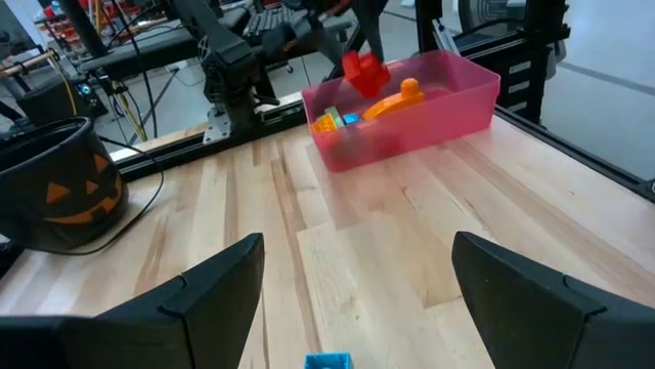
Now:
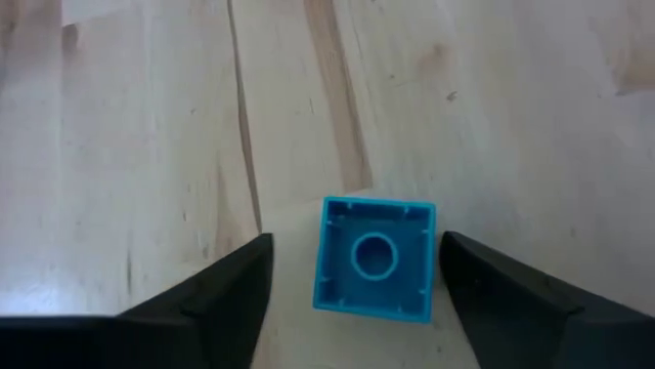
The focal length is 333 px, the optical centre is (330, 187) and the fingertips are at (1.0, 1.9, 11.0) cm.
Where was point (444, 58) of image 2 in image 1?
[354, 302]
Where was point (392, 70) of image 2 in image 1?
[332, 309]
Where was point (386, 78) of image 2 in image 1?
[330, 312]
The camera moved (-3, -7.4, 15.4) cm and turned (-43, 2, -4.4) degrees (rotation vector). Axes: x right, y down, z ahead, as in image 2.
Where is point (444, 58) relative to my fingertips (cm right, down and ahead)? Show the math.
In image 1: (354, 302)
Lens distortion: small
Corrected for the turn = (354, 302) rotated by (43, -2, 4.4) degrees = (343, 41)
Shift in x = 343 - 444 = -101 px
Pixels from centre = 343 - 330 = 13 px
Depth = (focal length * move right - pixels from centre * move ahead) / shift = (333 * (-3) - 13 * 15.4) / (-101) = (-999 - 200.2) / (-101) = -1199.2 / (-101) = 11.9 cm
Right of the camera = (x - centre x) * depth / focal length = (444 - 330) * 11.9 / 333 = 4.1 cm
Down from the camera = (y - centre y) * depth / focal length = (58 - 187) * 11.9 / 333 = -4.6 cm
Offset = (right, down, depth) - fingertips = (4.1, -4.6, 11.9) - (1.0, 1.9, 11.0) = (3.1, -6.5, 0.9) cm
Between the fingers? no
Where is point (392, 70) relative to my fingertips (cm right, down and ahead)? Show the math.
In image 1: (332, 309)
Lens distortion: small
Corrected for the turn = (332, 309) rotated by (43, -2, 4.4) degrees = (320, 46)
Shift in x = 320 - 392 = -72 px
Pixels from centre = 320 - 330 = -10 px
Depth = (focal length * move right - pixels from centre * move ahead) / shift = (333 * (-3) - (-10) * 15.4) / (-72) = (-999 - (-154)) / (-72) = -845 / (-72) = 11.7 cm
Right of the camera = (x - centre x) * depth / focal length = (392 - 330) * 11.7 / 333 = 2.2 cm
Down from the camera = (y - centre y) * depth / focal length = (70 - 187) * 11.7 / 333 = -4.1 cm
Offset = (right, down, depth) - fingertips = (2.2, -4.1, 11.7) - (1.0, 1.9, 11.0) = (1.2, -6.0, 0.7) cm
Between the fingers? no
